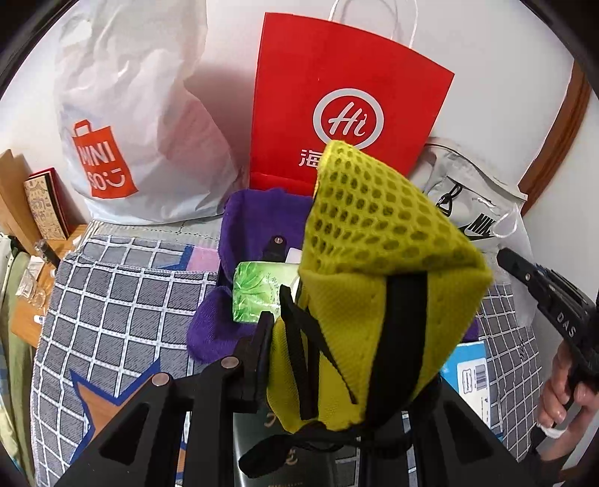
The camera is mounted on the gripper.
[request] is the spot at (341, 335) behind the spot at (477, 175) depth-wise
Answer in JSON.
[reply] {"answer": false}
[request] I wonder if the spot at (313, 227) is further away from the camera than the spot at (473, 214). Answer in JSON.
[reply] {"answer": false}
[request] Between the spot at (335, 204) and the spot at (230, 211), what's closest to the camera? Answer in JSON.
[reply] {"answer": "spot at (335, 204)"}
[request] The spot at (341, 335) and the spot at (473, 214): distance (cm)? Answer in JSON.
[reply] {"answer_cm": 40.9}
